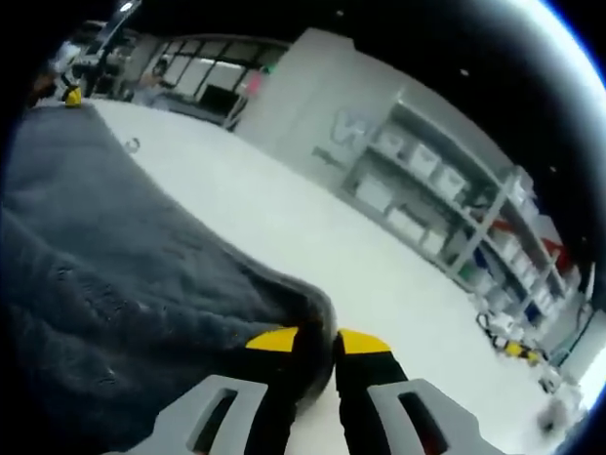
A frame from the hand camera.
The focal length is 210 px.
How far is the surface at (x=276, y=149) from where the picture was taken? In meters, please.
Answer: The surface at (x=276, y=149) is at a depth of 2.608 meters.
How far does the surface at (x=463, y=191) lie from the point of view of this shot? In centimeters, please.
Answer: The surface at (x=463, y=191) sits 199.1 centimeters from the camera.
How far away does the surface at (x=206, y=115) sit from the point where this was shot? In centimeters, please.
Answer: The camera is separated from the surface at (x=206, y=115) by 217.3 centimeters.
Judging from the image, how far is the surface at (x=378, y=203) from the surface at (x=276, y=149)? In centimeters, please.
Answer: The 3D distance between the surface at (x=378, y=203) and the surface at (x=276, y=149) comes to 147.9 centimeters.
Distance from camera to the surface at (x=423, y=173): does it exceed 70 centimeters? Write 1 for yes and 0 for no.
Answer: 1
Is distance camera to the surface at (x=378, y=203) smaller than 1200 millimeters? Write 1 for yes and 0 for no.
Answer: 0
